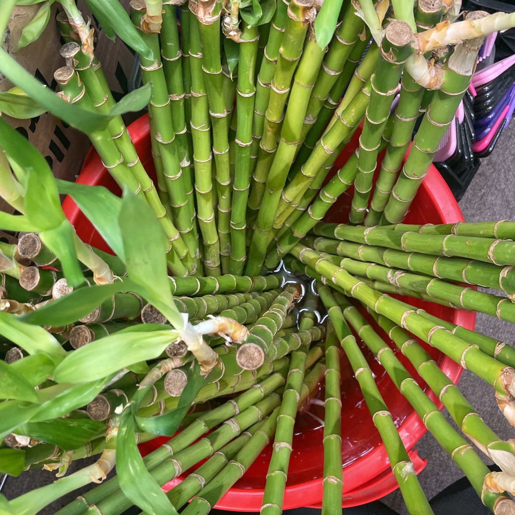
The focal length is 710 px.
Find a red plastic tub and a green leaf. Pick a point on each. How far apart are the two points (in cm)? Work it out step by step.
Red plastic tub: at (356, 412), depth ≈ 71.2 cm
Green leaf: at (148, 255), depth ≈ 43.1 cm
Difference across the image ≈ 22.8 cm
Depth difference = 71.2 − 43.1 = 28.1 cm
Straight-line distance = √(difference across the image² + depth difference²) = √(22.8² + 28.1²) = 36.2 cm
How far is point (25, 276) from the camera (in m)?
0.53
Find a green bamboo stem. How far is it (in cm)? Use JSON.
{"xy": [203, 155], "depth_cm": 66.0}
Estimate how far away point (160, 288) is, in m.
0.44
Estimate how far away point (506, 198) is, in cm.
97.7
